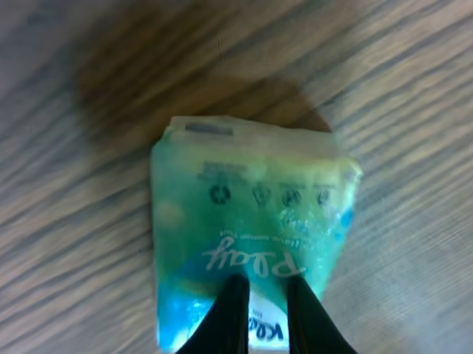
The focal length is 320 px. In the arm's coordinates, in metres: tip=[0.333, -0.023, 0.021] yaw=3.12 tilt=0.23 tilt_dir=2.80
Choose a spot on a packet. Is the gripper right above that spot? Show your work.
Packet: pixel (254, 181)
Spot straight below the gripper: (276, 292)
Gap right in the picture ~ -0.005 m
Gap up in the picture ~ 0.035 m
Picture right, in the arm's axes = (cos(yaw), sin(yaw)) = (cos(3.12), sin(3.12)) = (-1.000, 0.022)
Picture up, in the arm's axes = (-sin(yaw), cos(yaw)) = (-0.022, -1.000)
Move = gap right * picture right + gap up * picture up = -0.005 * (-1.000, 0.022) + 0.035 * (-0.022, -1.000) = (0.004, -0.035) m
Target = tip + move = (0.333, -0.023) + (0.004, -0.035) = (0.337, -0.058) m
Length of the move = sqrt(0.004**2 + (-0.035)**2) = 0.035 m
Lined up (within 0.02 m)? 0.035 >= 0.02, so no
